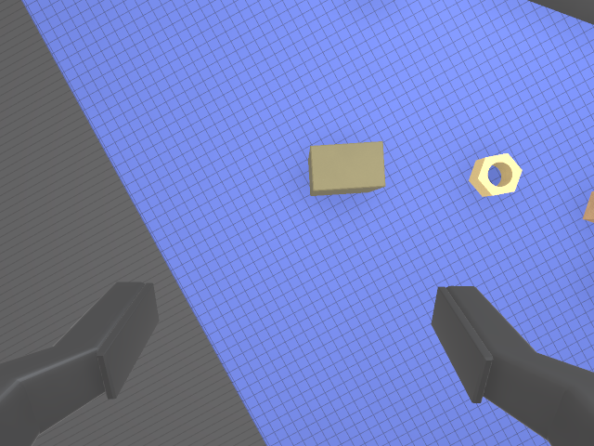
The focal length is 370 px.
Does the point at (401, 282) appear deeper in the image than the box at (346, 168)?
Yes
depth from camera for the point at (445, 278)
38.7 centimeters
How far do you reckon the point at (271, 151) is from the point at (266, 40)?
11.6 centimeters
Find the depth of the nut at (506, 172).
37.4 centimeters
Can you tell how far the point at (468, 84) is from the camera?
38.3 centimeters
Give me the direct distance from the nut at (506, 172) to the box at (346, 168).
18.3 centimeters
From where this photo was taken, how far away is the point at (332, 400)?
38.9 centimeters
Less than 30 centimeters from the camera: is that where the point at (271, 151) is?
No
